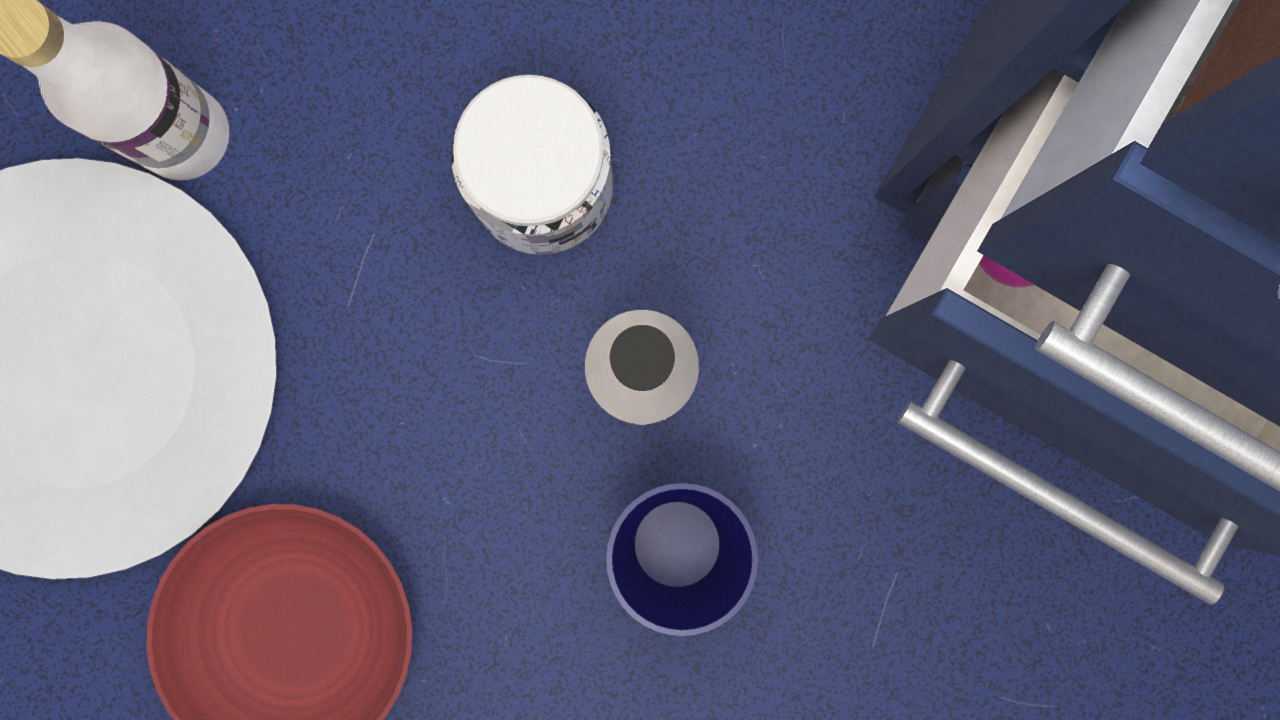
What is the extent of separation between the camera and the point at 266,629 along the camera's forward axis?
0.85 metres

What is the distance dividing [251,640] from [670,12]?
47.1cm

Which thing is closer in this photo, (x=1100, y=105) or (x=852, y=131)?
(x=1100, y=105)

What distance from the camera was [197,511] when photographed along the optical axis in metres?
0.84

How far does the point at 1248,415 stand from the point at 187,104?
23.42 inches

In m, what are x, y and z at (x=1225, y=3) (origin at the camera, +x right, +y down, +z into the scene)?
(0.168, -0.103, 0.396)

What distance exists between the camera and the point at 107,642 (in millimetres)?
853

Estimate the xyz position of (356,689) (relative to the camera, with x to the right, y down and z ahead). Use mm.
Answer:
(-173, 201, 840)

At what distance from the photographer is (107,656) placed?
85.2cm

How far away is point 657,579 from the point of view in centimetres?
85.1

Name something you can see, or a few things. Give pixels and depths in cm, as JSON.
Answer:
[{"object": "bottle", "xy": [641, 367], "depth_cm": 63.0}, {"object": "bowl", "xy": [279, 621], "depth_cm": 84.9}]

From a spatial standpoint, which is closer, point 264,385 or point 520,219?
point 520,219

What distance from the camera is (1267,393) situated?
47.7 centimetres

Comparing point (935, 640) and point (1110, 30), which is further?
point (935, 640)

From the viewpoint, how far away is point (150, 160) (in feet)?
2.64

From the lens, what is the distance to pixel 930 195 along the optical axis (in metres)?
0.78

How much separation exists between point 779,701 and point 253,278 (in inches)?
16.37

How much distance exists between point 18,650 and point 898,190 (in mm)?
608
